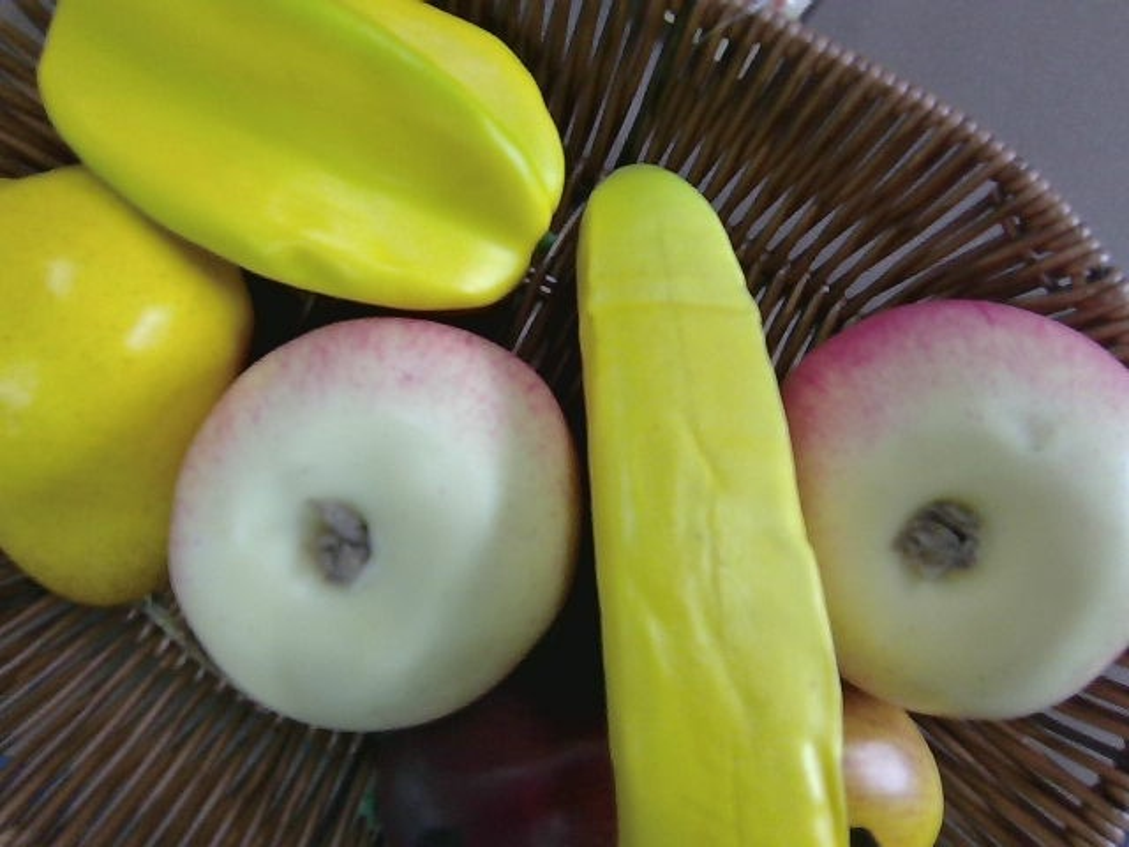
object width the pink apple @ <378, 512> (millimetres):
70
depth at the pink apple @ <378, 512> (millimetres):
134
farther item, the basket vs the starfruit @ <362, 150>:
basket
